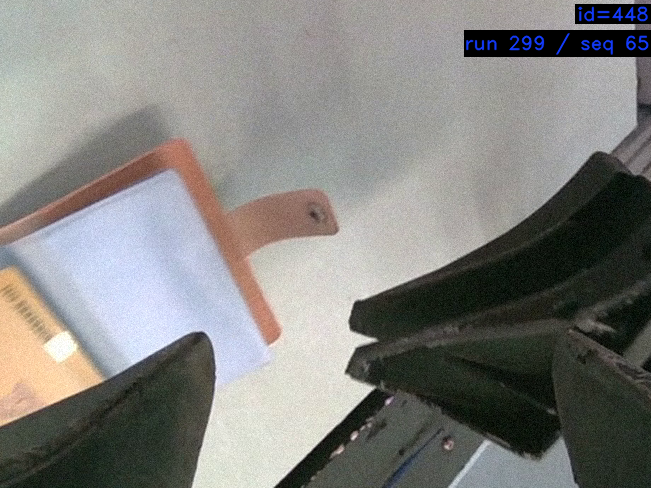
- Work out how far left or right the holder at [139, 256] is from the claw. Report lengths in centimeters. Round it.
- left 9 centimeters
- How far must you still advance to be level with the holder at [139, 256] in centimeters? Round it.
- 7 centimeters
